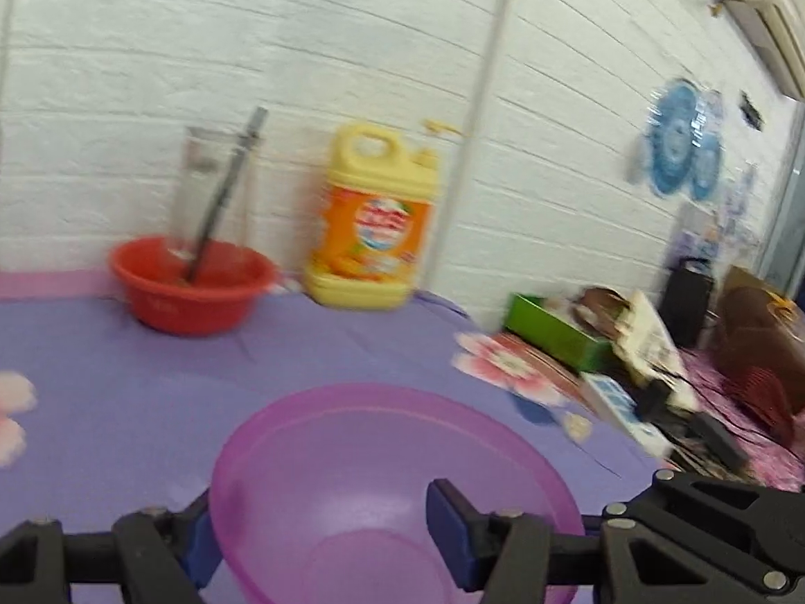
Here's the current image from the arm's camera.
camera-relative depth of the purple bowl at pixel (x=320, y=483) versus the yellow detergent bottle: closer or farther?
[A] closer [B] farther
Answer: A
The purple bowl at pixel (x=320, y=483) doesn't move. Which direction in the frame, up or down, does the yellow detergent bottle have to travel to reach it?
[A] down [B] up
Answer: A
